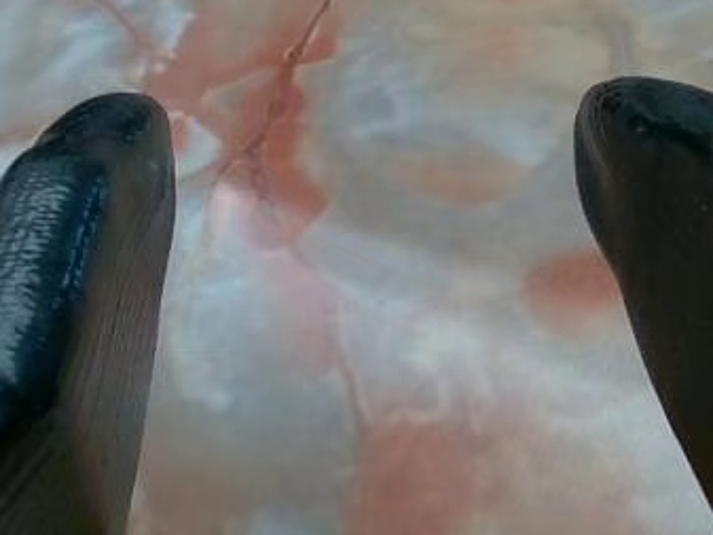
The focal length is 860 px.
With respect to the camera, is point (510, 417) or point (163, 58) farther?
point (163, 58)

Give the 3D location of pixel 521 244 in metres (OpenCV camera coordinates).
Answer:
(0.033, -0.005, 0.180)

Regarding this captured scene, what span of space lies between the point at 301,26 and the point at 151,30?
5.1 cm

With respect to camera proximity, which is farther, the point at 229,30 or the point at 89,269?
the point at 229,30

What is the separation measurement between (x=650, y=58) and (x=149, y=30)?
15.2 centimetres

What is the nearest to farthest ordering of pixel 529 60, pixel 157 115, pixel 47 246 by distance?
pixel 47 246, pixel 157 115, pixel 529 60

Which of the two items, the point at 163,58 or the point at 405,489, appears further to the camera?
the point at 163,58

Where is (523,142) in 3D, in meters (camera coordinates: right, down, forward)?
(0.039, -0.030, 0.204)

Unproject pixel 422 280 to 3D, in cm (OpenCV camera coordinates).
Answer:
(1.3, 0.2, 17.7)

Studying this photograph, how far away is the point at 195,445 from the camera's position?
15.5 cm

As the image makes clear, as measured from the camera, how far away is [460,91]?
0.731ft

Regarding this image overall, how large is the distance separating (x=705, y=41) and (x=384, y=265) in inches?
4.42

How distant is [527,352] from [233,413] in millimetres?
54

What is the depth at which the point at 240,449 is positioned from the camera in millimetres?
153

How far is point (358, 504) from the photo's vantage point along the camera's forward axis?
14.3cm

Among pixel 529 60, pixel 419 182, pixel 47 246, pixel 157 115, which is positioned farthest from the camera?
pixel 529 60

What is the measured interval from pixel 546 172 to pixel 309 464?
0.088 metres

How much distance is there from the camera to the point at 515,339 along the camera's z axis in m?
0.163

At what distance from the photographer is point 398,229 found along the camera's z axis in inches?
7.42

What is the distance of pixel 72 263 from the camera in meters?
0.063

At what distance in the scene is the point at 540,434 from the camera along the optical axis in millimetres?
148

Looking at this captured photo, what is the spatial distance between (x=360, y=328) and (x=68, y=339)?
11.1 centimetres

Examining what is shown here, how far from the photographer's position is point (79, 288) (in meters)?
0.063
